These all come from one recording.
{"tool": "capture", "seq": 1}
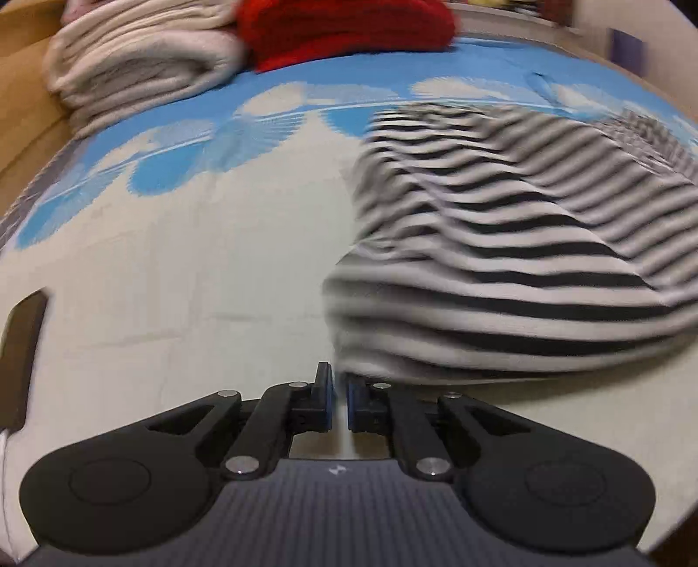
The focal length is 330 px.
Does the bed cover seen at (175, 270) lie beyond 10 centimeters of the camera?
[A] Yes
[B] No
A
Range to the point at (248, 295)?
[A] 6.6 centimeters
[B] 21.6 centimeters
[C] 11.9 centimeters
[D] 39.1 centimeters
B
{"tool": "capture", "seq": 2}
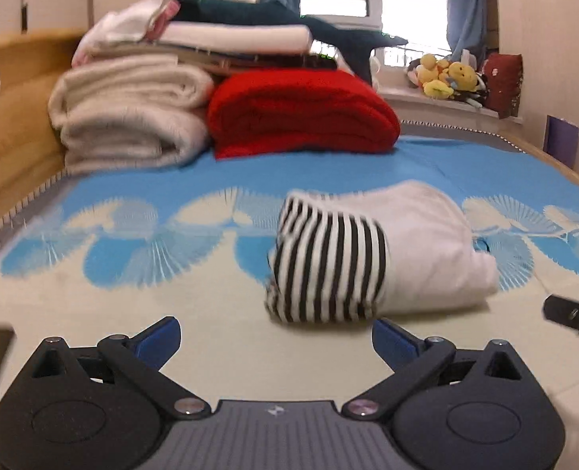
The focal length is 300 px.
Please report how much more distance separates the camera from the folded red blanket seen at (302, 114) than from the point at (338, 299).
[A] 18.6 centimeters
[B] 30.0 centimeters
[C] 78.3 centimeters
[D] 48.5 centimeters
D
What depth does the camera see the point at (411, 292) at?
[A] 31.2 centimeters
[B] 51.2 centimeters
A
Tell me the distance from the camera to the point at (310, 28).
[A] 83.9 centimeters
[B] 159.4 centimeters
A
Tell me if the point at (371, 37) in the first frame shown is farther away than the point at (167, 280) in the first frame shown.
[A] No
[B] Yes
B
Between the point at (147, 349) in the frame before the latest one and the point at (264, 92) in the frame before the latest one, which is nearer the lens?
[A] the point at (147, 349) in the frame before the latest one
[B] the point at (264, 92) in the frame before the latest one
A
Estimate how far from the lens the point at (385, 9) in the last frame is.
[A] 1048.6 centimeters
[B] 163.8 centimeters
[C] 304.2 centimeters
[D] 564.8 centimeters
B
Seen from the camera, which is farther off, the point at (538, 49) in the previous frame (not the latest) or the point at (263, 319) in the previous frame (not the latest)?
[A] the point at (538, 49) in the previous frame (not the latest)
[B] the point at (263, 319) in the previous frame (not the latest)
A
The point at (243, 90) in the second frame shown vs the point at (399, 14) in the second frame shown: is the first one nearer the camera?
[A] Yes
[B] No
A
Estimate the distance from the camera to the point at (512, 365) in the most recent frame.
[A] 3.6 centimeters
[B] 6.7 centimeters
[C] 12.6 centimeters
B
